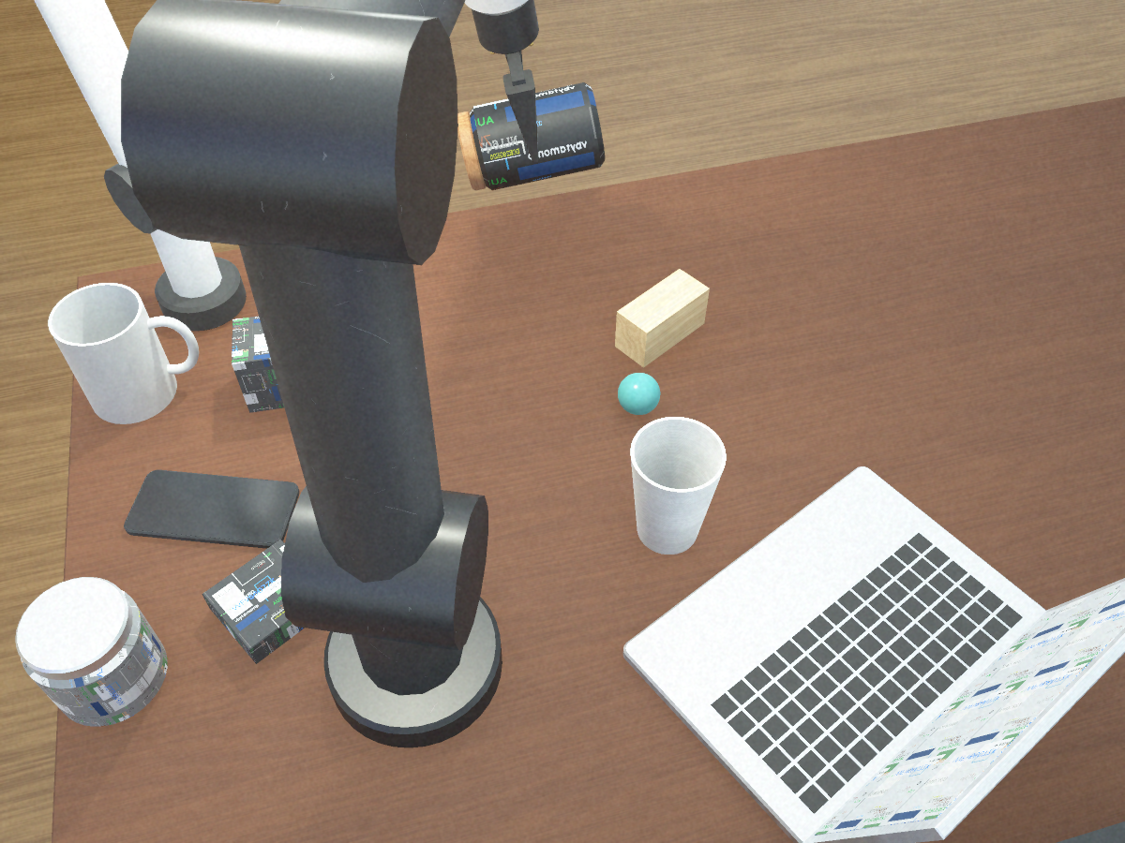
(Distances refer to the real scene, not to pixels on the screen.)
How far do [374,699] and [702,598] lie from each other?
11.38 inches

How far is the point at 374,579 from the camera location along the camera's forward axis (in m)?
0.66

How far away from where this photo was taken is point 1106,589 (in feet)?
2.59

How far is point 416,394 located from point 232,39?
21.5 centimetres

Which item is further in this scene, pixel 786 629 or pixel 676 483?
pixel 676 483

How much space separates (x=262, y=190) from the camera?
429 millimetres

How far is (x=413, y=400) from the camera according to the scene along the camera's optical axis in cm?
57.0

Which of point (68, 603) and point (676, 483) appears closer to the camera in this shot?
point (68, 603)

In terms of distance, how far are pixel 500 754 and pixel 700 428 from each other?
316 millimetres

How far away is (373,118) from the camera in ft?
1.34

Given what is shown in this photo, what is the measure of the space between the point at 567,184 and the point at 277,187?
6.886ft

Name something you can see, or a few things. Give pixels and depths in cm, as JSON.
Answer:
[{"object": "block", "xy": [661, 317], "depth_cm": 104.0}]

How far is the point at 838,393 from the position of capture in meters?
1.04

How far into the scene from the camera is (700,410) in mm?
1029

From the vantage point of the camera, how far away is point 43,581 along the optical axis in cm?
175.6

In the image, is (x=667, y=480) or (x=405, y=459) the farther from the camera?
(x=667, y=480)

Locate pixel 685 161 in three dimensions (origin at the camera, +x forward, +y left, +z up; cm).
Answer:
(252.3, -30.8, 65.0)

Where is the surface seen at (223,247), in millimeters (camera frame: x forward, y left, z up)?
(2315, 777, 399)
